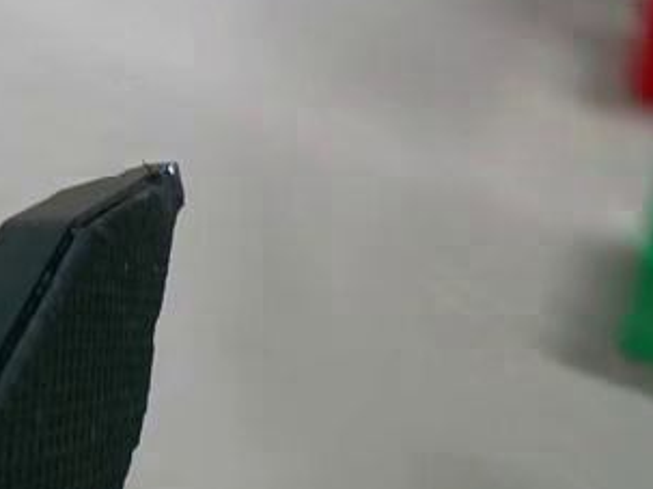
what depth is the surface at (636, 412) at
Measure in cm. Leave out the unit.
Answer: 16.5
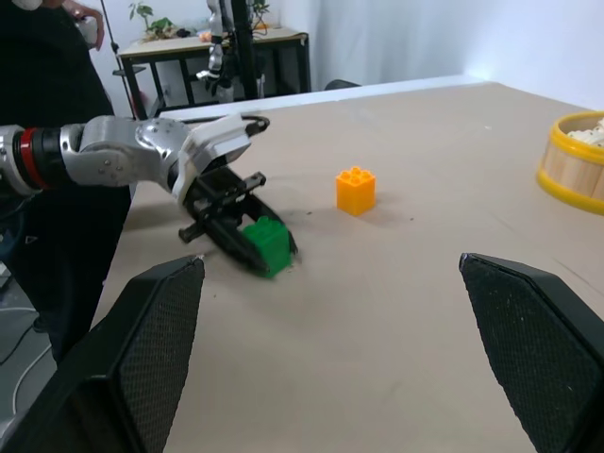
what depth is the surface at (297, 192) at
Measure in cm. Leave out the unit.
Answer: 43.7
